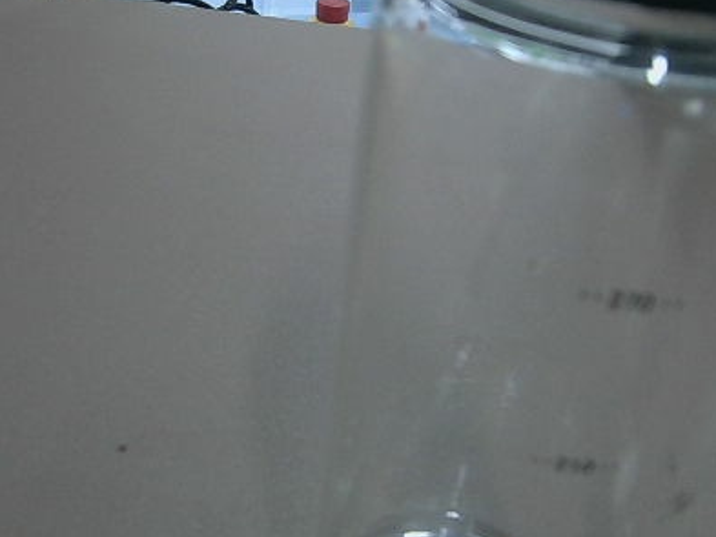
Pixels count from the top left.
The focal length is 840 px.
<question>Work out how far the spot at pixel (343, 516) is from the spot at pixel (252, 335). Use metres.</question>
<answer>0.071</answer>
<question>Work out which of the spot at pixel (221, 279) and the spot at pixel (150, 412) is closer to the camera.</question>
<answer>spot at pixel (150, 412)</answer>
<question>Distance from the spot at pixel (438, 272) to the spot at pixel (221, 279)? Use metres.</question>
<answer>0.082</answer>
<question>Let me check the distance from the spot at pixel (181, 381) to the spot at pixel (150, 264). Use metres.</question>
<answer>0.059</answer>
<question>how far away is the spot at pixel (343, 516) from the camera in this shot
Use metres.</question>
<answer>0.209</answer>
